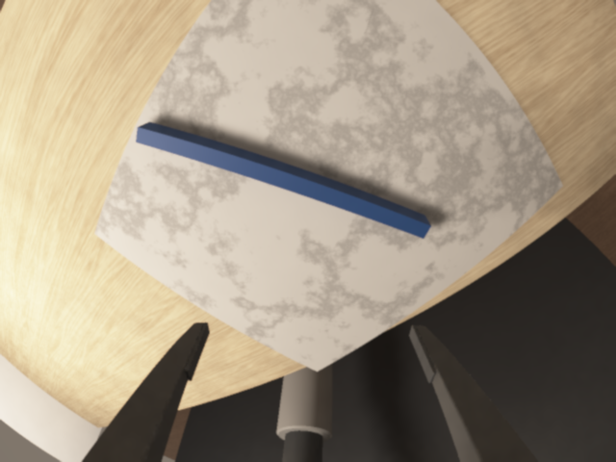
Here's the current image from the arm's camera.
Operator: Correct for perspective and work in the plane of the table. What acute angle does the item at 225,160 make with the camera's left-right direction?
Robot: approx. 19°
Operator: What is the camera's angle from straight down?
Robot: approx. 32°
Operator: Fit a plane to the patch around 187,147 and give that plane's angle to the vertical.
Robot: approx. 89°
